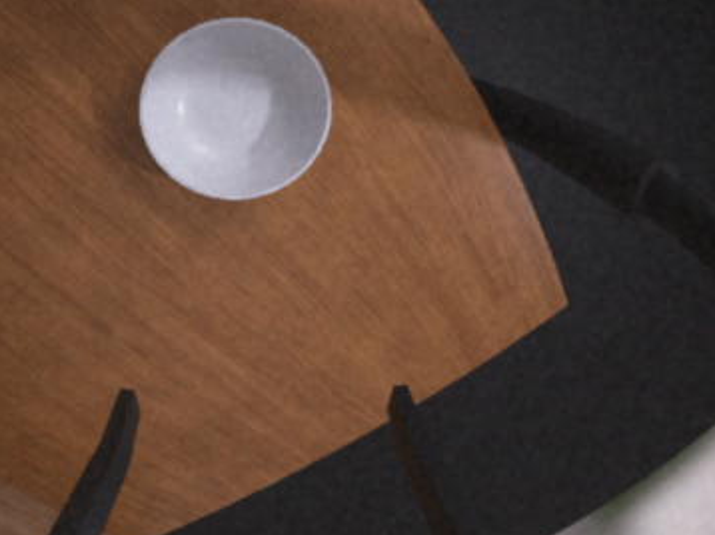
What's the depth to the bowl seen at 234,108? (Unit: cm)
~34.5 centimeters
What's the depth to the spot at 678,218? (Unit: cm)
~42.1 centimeters
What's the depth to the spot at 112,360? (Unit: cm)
~43.9 centimeters
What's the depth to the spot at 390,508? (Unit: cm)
~246.7 centimeters
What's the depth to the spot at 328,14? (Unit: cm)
~33.0 centimeters
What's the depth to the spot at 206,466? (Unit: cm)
~56.4 centimeters
